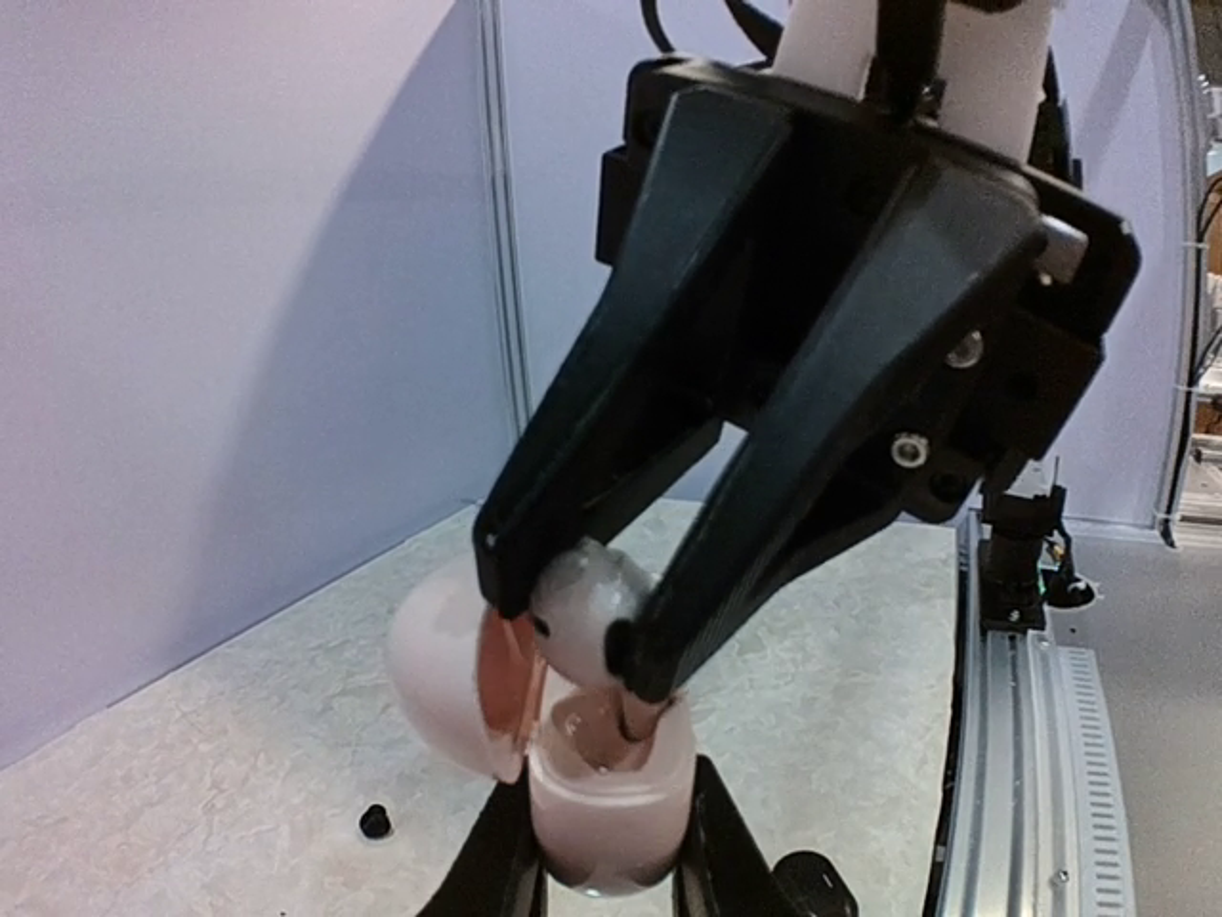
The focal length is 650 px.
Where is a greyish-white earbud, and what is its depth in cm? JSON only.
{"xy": [577, 598], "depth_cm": 6.6}
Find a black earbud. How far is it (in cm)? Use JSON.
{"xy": [377, 824], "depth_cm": 38.0}
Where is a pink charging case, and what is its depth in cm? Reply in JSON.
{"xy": [608, 805], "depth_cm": 6.3}
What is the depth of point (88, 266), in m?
0.478
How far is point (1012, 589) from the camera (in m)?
0.585
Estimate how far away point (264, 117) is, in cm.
63.0
